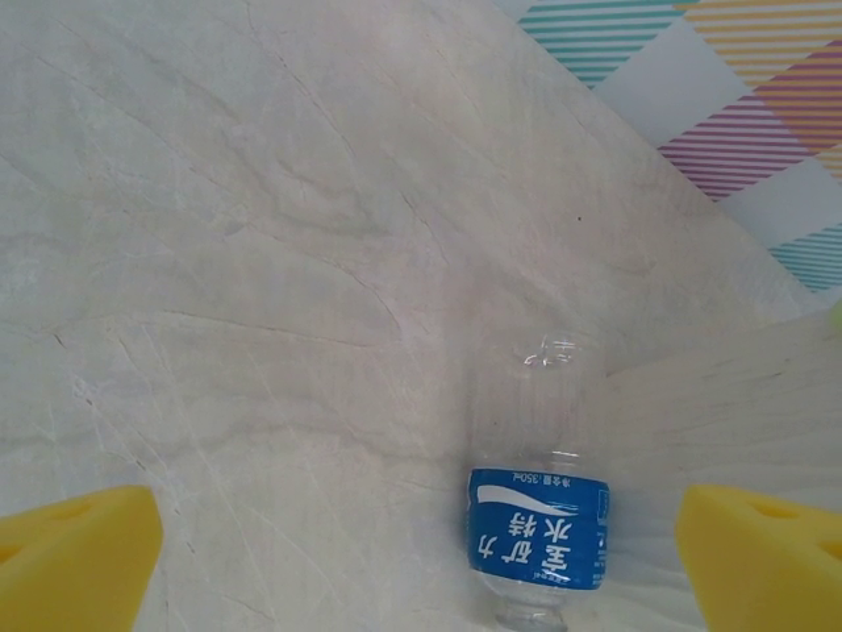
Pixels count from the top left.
Which direction and how far sideways to align the fingertips with the bottle near x=536, y=528, in cm? Return JSON. Count right as positive.
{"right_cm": 5.3}

Up or down from the gripper's aim in the wrist cam: how far to the bottle near x=536, y=528, in cm? Return JSON. Count up as positive.
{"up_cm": -11.0}

